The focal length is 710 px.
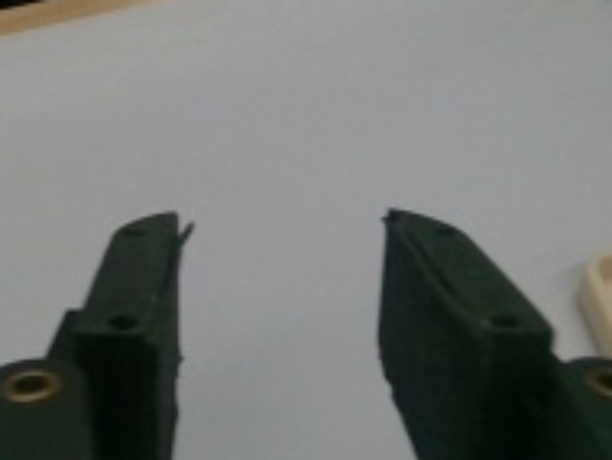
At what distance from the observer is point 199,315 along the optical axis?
0.231 metres

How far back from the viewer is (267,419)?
20.1 centimetres

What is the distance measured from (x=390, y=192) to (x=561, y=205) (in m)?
0.065

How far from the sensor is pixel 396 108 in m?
0.343

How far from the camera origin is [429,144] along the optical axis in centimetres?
31.8

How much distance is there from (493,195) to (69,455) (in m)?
0.251

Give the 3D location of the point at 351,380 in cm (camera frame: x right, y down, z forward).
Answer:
(1.3, 4.5, 21.3)

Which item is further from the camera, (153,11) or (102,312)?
(153,11)

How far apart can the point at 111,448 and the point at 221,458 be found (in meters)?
0.120

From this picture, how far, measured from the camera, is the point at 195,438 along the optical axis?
0.195 meters

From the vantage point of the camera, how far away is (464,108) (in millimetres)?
344

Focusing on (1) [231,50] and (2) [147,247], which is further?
(1) [231,50]

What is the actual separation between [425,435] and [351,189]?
203 millimetres

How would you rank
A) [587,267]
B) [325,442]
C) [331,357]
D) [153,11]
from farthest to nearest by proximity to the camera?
1. [153,11]
2. [587,267]
3. [331,357]
4. [325,442]

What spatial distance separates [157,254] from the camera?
9.1 cm

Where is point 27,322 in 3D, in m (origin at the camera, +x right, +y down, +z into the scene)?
(-0.093, 0.031, 0.225)

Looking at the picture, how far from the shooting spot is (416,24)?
41.9cm

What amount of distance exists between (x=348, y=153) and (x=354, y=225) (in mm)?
49

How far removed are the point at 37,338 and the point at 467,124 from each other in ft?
0.695

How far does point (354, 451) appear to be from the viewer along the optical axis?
19.4cm

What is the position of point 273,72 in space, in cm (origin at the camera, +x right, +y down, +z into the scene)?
(-1.8, -8.2, 36.8)

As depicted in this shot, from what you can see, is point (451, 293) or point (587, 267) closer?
point (451, 293)

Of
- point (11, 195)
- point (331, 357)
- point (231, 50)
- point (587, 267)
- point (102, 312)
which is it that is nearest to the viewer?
point (102, 312)
